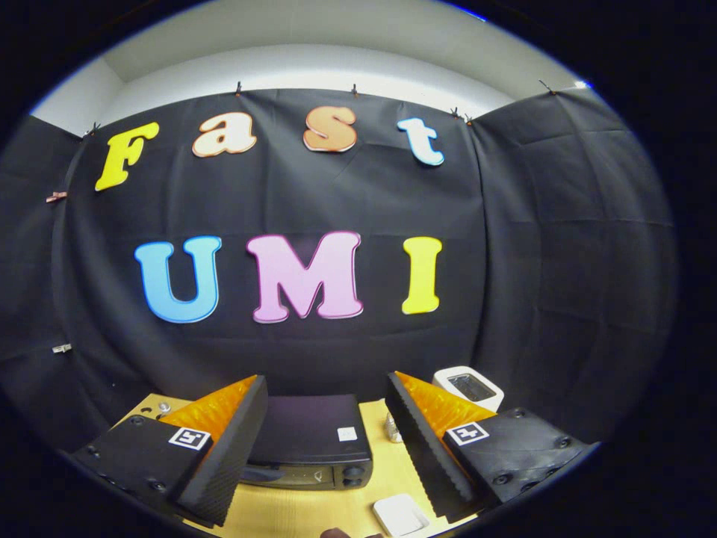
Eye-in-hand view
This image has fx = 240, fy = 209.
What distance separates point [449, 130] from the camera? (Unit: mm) I'd estimate 1000 millimetres.
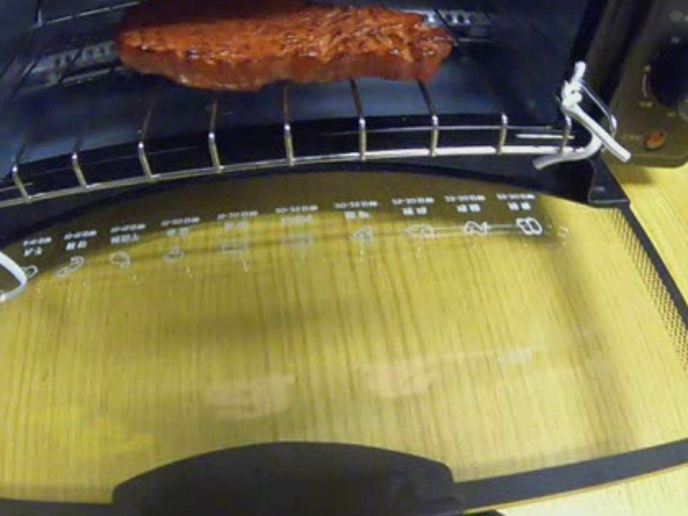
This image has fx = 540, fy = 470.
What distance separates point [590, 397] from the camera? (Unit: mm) I'd estimate 172 millimetres.
